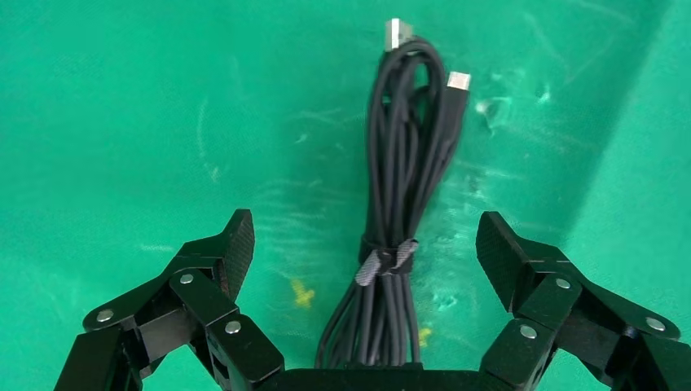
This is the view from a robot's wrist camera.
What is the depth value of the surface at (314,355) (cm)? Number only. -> 19.3
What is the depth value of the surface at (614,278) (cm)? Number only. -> 16.4
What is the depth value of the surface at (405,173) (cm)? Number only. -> 15.0
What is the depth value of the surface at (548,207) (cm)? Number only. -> 16.1
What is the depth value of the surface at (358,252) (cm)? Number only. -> 17.8
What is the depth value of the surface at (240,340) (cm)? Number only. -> 8.1
